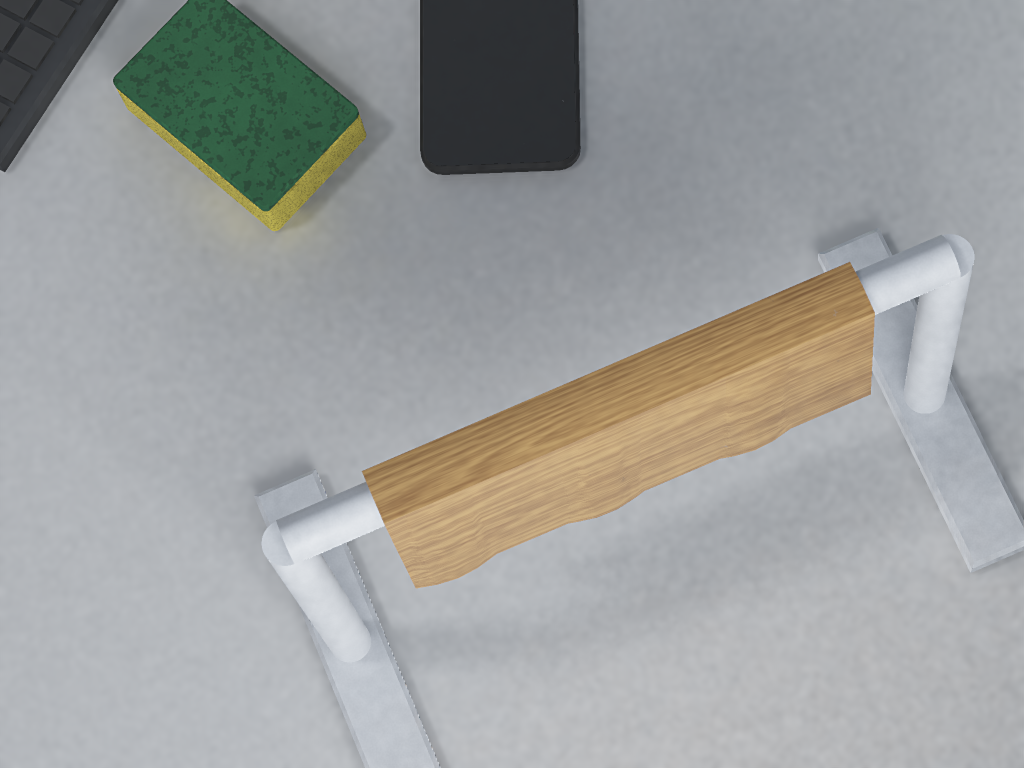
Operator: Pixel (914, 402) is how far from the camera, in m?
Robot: 1.28 meters
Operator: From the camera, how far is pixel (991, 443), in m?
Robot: 1.30 meters
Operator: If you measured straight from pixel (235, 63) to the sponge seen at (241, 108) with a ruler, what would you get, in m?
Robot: 0.02 meters
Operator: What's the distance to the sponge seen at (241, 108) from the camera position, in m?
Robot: 1.34 meters
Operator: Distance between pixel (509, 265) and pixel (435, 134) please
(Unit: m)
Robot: 0.07 meters
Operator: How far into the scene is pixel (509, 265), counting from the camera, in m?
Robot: 1.34 meters
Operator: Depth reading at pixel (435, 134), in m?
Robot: 1.36 meters
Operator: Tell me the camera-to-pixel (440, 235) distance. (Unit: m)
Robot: 1.35 meters
